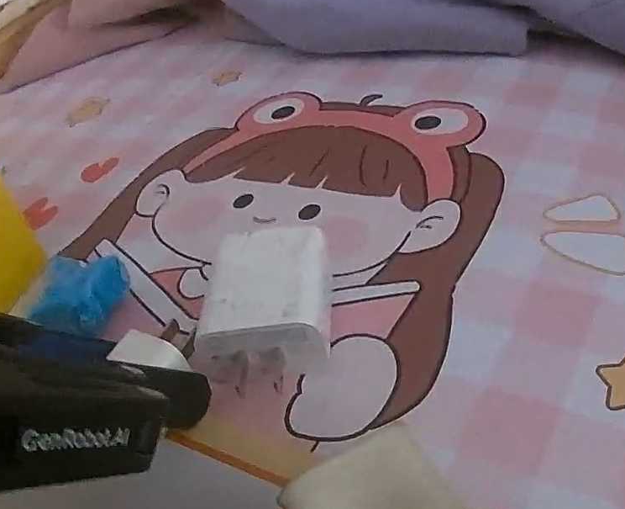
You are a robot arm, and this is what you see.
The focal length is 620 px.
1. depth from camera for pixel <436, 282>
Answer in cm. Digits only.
23.1
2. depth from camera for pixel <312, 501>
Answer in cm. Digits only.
12.8
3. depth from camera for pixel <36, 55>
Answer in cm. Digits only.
51.2
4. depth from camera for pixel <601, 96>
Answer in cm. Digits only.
31.0
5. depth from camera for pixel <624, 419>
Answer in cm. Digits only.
17.1
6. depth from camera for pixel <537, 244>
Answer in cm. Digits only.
23.6
